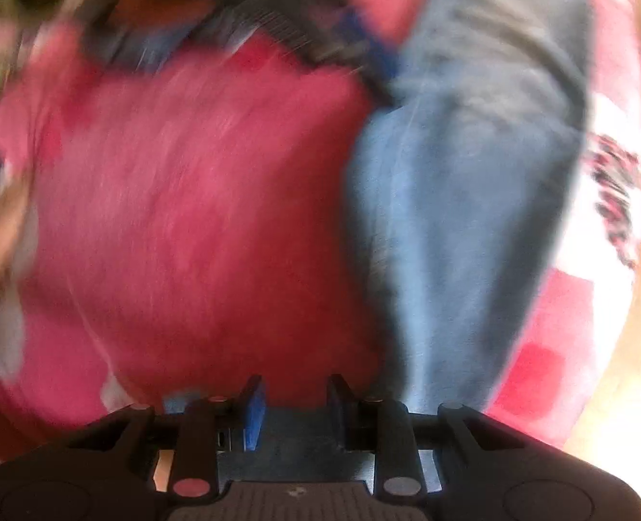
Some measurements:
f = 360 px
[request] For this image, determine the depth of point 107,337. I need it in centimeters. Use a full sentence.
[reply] Seen from the camera, point 107,337 lies at a depth of 22.7 centimeters.
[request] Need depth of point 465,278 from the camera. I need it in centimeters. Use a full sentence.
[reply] The depth of point 465,278 is 20.9 centimeters.
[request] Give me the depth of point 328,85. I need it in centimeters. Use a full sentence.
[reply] The distance between the lens and point 328,85 is 25.4 centimeters.
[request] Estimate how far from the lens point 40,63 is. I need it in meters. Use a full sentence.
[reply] The range from the camera to point 40,63 is 0.292 meters.
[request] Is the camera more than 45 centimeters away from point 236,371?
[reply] no
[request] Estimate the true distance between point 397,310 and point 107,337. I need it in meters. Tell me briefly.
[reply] Straight-line distance, point 397,310 to point 107,337: 0.205 meters.
